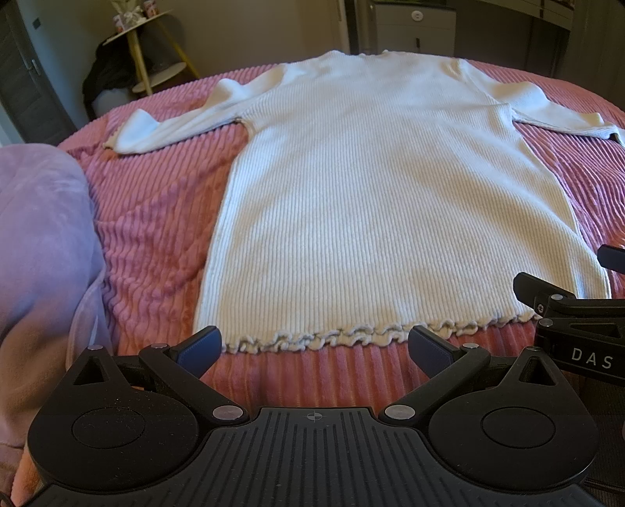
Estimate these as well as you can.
Question: What is the distance between the camera and the point at x=278, y=30 in centimetres?
Answer: 137.4 cm

Question: If you measured from the camera, how much farther would the point at x=370, y=81 be than the point at x=380, y=363 in centimetres?
Answer: 20.8 cm

Question: Guess how far the white ribbed sweater at x=383, y=187 is from the lens. [centimetres]
Answer: 29.8 cm

Question: Compute the depth difference, the point at x=270, y=259 minus the point at x=292, y=493. [centimetres]
Answer: 22.9 cm

